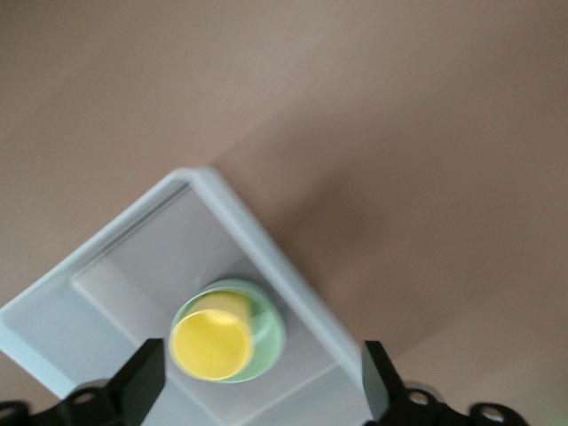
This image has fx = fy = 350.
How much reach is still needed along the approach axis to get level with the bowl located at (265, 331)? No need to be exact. 20 centimetres
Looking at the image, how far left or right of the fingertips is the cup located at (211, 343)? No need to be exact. 6 centimetres left
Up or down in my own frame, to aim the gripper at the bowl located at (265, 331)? down
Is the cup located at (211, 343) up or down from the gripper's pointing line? down
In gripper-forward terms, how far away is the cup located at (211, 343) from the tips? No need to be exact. 15 centimetres
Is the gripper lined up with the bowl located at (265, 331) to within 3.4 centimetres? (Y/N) N
